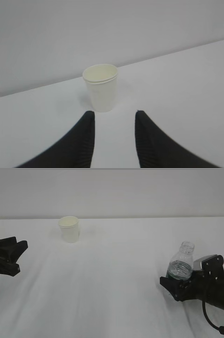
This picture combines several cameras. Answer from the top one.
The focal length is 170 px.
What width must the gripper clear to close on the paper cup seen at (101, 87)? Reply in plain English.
Roughly 2.4 in.

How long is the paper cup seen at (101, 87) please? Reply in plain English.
close to 4.1 in

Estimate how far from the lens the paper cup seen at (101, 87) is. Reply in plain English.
It's 13.0 in away.

